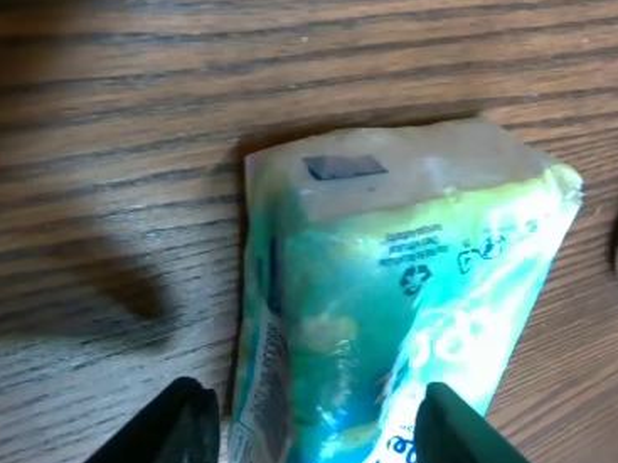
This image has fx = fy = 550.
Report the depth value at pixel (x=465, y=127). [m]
0.099
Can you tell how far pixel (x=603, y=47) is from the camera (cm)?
11.1
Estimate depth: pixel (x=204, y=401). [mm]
92
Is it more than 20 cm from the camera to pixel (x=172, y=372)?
no
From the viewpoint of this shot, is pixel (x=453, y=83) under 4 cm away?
no
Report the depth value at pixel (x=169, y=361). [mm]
105
